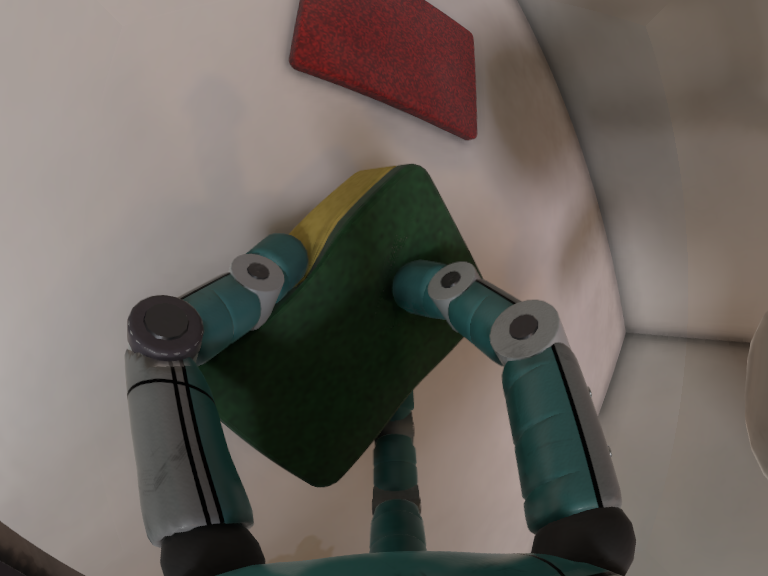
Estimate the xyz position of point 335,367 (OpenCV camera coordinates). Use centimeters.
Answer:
(-1.4, 2.3, 10.9)

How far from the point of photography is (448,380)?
0.861 ft

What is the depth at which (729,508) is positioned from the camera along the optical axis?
0.287 m

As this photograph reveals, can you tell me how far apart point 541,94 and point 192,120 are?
0.357m

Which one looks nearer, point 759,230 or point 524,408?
point 524,408

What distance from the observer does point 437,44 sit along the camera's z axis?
234 millimetres

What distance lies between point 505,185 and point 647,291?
0.381 m

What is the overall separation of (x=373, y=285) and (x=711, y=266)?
541 mm

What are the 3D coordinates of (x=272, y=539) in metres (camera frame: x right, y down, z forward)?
(-0.061, 0.137, 0.175)

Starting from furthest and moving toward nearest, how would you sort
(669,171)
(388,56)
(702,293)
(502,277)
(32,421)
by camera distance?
(702,293) > (669,171) > (502,277) > (388,56) > (32,421)

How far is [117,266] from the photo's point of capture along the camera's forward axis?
0.129 meters

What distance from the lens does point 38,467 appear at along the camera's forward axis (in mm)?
102

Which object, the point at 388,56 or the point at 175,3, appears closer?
the point at 175,3

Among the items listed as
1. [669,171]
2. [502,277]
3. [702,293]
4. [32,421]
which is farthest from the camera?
[702,293]

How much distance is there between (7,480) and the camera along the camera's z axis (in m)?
0.091

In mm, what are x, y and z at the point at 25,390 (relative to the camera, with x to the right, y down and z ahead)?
(-141, 40, 102)

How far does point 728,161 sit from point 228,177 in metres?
0.495

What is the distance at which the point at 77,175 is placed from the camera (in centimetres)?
11.5

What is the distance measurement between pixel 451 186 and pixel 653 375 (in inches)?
19.61

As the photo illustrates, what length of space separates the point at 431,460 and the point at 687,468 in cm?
40.5

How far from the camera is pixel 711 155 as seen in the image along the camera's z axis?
1.031 ft

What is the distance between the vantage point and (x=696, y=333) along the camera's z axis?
1.594ft
